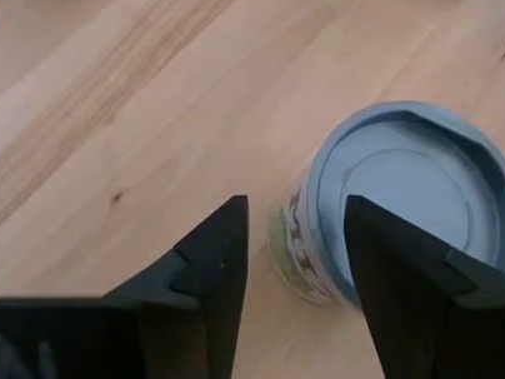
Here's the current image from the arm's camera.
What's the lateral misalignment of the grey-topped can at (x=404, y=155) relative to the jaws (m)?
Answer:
right by 0.034
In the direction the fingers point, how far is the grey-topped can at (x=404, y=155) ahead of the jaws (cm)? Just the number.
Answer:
2.1
